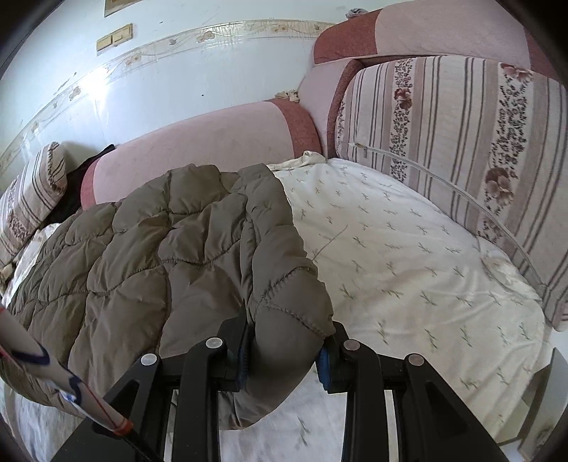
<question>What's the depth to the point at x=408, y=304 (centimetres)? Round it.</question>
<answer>21 centimetres.</answer>
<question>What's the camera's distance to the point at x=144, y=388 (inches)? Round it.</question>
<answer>2 inches.</answer>
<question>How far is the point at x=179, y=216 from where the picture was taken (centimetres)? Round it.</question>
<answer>20 centimetres.</answer>
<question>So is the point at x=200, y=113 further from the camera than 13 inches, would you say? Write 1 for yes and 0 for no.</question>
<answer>1</answer>
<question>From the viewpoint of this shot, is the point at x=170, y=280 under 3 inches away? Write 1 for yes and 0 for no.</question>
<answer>0</answer>
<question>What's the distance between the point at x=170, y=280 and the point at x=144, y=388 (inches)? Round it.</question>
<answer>4 inches.</answer>
